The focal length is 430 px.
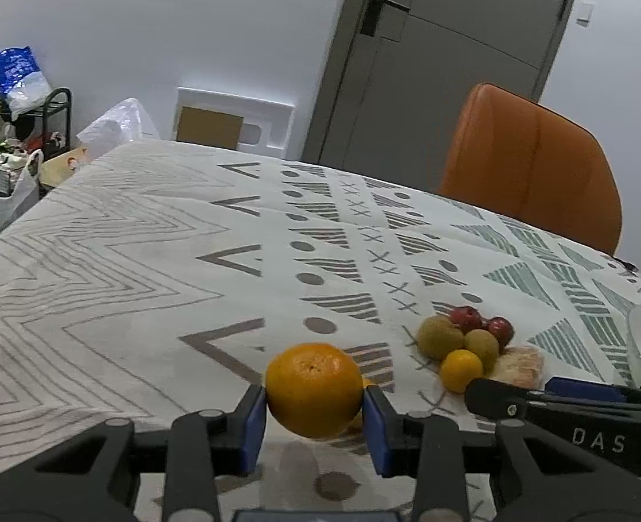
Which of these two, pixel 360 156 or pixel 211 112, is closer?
pixel 211 112

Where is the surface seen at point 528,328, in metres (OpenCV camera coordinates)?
(0.163, 0.050, 0.303)

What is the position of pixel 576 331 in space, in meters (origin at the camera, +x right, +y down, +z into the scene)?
(0.225, 0.057, 0.322)

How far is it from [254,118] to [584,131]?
1.186 meters

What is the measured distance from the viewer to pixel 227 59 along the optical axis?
148.2cm

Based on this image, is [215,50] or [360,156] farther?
[360,156]

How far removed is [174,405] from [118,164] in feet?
0.927

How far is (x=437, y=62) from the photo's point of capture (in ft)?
4.946

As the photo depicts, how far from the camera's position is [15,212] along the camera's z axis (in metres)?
1.264

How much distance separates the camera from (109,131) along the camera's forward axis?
1352 mm

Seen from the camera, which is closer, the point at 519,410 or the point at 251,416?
the point at 251,416

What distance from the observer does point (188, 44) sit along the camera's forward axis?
1433 mm

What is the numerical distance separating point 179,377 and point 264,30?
1557 millimetres

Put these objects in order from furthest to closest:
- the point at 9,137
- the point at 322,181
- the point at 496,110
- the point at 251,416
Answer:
the point at 9,137 → the point at 496,110 → the point at 322,181 → the point at 251,416

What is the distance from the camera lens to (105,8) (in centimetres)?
130.9

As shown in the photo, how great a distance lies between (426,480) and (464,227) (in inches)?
15.59

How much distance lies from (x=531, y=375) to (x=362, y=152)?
1553 mm

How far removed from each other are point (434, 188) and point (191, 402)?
1.737 meters

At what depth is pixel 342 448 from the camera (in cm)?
18.1

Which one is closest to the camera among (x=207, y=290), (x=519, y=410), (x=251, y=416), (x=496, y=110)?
(x=251, y=416)

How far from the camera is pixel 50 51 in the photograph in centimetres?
135.7

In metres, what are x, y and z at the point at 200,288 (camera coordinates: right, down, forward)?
(-0.071, 0.016, 0.245)

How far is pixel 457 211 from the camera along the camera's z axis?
0.474 metres
